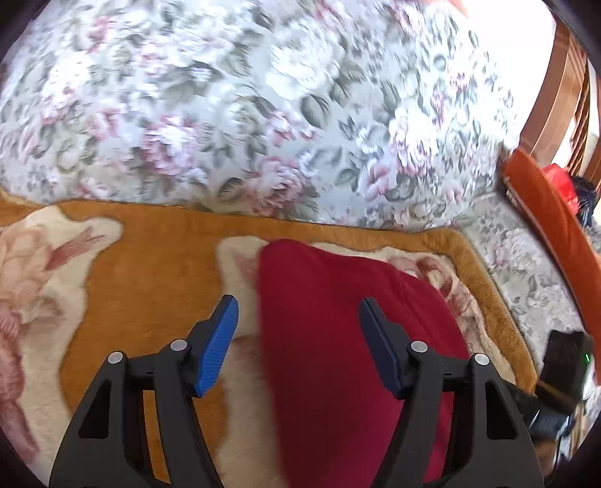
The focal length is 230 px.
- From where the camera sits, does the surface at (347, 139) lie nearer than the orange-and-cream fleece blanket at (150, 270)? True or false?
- False.
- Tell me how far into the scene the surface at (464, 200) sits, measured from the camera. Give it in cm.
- 39.0 cm.
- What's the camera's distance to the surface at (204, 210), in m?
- 0.299 m.
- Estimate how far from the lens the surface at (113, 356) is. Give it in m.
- 0.060 m.
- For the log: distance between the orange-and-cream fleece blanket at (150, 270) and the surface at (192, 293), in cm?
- 5.6 cm.
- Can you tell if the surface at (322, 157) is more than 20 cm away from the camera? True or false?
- True.
